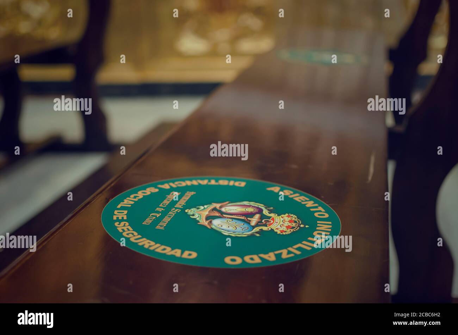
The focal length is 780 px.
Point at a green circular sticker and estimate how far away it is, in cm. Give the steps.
Position in the image: (221, 222)
Edges: (101, 217), (340, 226)
Size in the image = sqrt((340 - 101)^2 + (226 - 217)^2) = 239 px
True size ≈ 25.0 cm
Distance from the camera = focal length * true size / size in the image = 780 * 25.0 / 239 = 81.6 cm
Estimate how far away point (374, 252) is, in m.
0.764
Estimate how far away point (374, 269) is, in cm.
73.4
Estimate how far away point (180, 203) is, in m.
0.868
